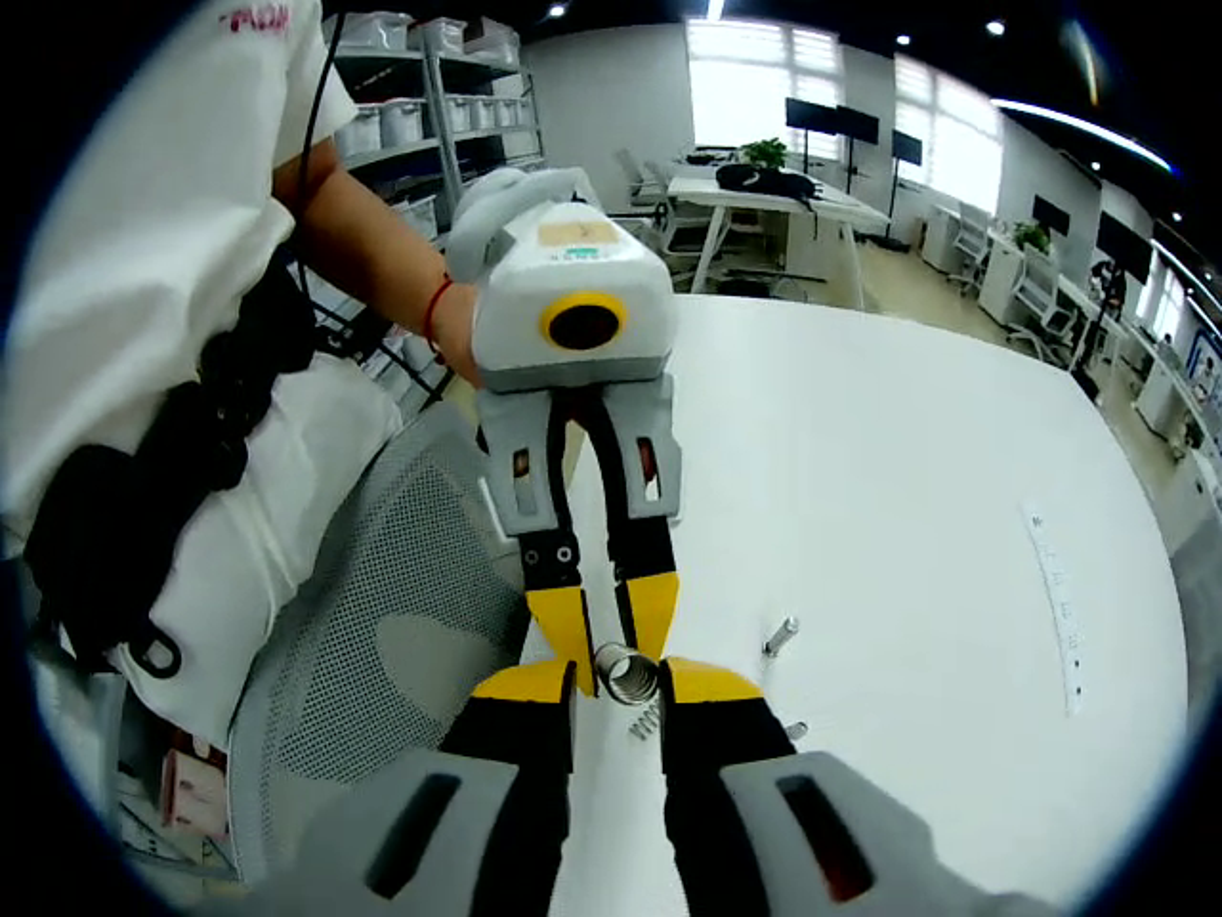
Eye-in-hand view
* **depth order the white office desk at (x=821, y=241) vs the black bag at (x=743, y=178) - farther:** the white office desk
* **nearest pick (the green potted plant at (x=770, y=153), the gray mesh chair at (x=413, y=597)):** the gray mesh chair
